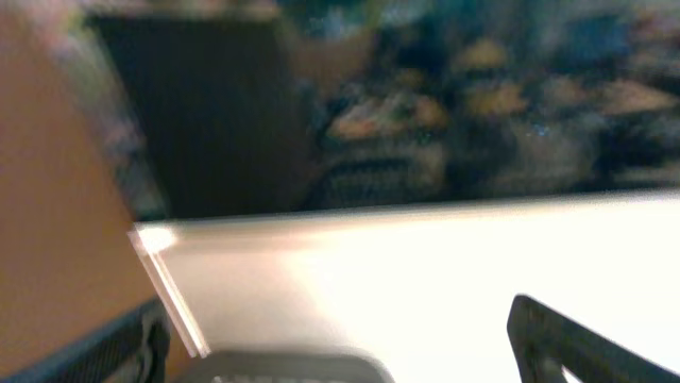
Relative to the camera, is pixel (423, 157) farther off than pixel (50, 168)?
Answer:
yes
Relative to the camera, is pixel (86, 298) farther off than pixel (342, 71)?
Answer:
no
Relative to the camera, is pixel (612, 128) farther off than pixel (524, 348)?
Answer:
yes
